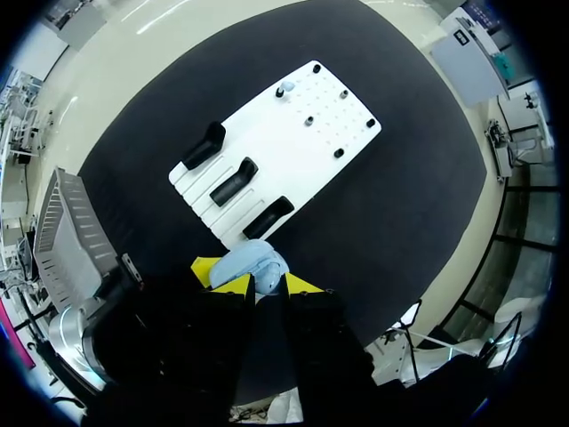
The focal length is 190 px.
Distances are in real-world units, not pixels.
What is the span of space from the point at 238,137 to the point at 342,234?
0.642 feet

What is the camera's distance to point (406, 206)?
255mm

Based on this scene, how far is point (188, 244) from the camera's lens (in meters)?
0.243

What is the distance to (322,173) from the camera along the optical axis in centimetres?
24.4

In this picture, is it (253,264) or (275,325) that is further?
(275,325)

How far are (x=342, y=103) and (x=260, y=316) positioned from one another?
0.345 meters

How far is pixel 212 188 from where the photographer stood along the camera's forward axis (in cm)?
23.8

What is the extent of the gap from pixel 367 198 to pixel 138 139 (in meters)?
0.373

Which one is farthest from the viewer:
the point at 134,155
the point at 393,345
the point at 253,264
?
the point at 393,345

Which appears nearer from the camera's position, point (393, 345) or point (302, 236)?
point (302, 236)

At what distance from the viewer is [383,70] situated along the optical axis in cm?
24.2

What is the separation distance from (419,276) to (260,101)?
0.409 metres

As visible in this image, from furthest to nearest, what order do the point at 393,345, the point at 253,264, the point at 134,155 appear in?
the point at 393,345
the point at 134,155
the point at 253,264

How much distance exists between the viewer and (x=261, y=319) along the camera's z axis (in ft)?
0.824

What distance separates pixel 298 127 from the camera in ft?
0.787

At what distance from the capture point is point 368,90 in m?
0.244

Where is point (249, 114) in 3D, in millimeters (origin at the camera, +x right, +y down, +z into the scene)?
(-34, -130, 237)

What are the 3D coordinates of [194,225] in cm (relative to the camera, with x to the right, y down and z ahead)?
(-10.9, 2.4, 24.2)

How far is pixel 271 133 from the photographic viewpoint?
0.783 ft

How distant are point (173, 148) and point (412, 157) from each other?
0.385m

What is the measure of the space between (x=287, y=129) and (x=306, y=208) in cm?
11.0

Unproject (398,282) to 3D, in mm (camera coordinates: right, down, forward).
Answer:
(221, 132, 261)

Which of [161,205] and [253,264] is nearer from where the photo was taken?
[253,264]
